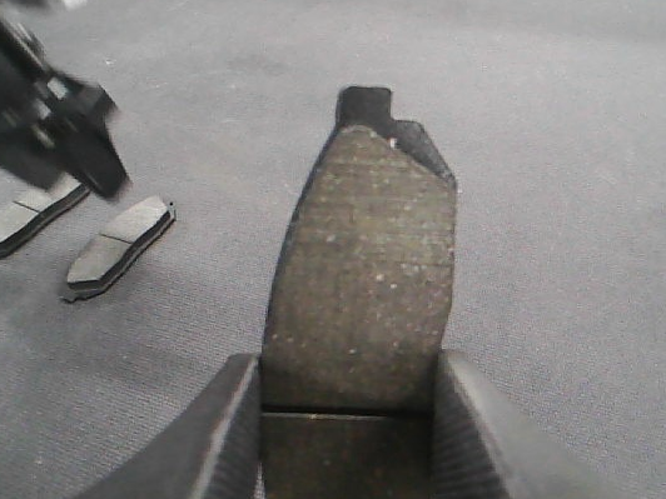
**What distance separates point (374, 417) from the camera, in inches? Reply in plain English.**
Seen from the camera, point (374, 417) lies at a depth of 5 in.

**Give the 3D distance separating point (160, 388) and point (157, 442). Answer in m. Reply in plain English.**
The vector from point (160, 388) to point (157, 442) has a length of 0.31 m.

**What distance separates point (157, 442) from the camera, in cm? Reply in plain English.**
Looking through the camera, point (157, 442) is about 9 cm away.

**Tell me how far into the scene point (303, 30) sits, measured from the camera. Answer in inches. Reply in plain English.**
Point (303, 30) is at a depth of 30 in.

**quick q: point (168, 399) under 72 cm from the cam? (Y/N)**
Y

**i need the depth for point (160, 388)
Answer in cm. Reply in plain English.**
From the lens, point (160, 388) is about 39 cm away.

